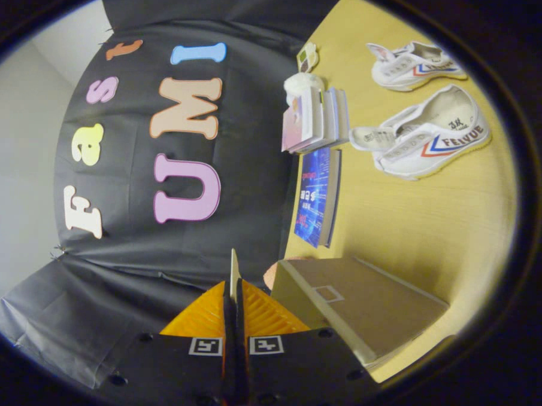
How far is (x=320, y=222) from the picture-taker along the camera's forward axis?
47.4 centimetres

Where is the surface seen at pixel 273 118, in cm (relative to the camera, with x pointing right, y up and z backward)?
(2.5, 43.1, -79.9)

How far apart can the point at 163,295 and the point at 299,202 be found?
775 millimetres

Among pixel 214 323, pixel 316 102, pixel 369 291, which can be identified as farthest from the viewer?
pixel 316 102

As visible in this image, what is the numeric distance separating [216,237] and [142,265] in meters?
0.442

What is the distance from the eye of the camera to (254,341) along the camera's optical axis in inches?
2.36

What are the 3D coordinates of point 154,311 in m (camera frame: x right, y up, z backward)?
(-0.496, -0.566, -0.634)

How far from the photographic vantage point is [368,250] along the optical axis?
34.5 cm

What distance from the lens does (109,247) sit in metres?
0.758

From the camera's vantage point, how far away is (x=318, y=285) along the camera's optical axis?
0.761 ft

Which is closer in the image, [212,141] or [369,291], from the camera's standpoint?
[369,291]

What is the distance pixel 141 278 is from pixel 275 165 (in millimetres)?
915

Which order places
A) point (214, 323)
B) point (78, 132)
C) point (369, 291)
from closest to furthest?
point (214, 323), point (369, 291), point (78, 132)

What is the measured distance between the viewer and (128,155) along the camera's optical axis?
0.707 metres

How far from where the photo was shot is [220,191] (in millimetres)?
816

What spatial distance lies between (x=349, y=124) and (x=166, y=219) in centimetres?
82.4

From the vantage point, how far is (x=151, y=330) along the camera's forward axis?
0.532 meters

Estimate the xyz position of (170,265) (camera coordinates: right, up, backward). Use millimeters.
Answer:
(-479, -352, -821)

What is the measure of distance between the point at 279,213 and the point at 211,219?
0.307 meters

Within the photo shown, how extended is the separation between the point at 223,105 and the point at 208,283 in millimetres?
951

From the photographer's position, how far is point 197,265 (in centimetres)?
84.2

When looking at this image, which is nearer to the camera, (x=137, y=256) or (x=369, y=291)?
(x=369, y=291)

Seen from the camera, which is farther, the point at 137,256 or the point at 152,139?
the point at 137,256
